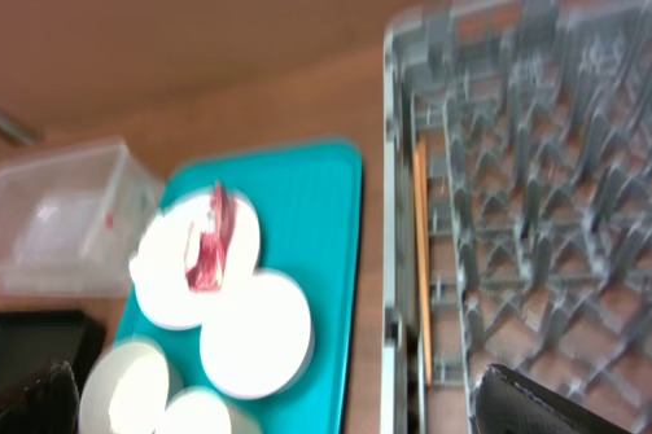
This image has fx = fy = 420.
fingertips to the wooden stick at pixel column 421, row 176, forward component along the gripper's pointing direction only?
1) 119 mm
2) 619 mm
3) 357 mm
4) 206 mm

3

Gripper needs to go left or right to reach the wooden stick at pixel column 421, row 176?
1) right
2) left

1

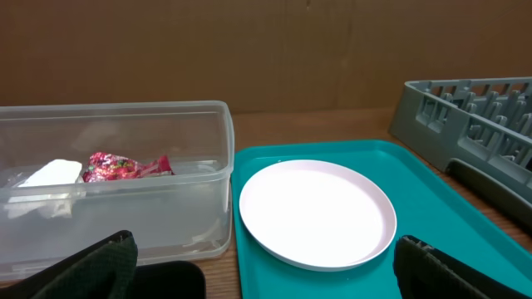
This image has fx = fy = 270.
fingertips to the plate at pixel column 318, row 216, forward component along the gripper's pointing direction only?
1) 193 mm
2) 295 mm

1

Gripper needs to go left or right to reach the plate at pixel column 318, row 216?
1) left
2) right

2

